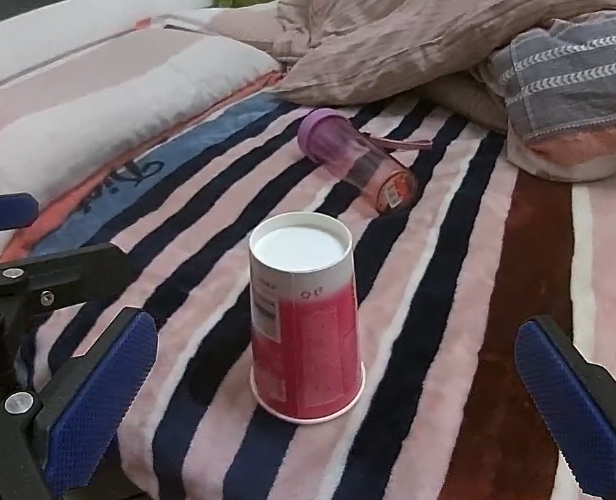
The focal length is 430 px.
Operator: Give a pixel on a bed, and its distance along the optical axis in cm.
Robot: (472, 448), 24.1 centimeters
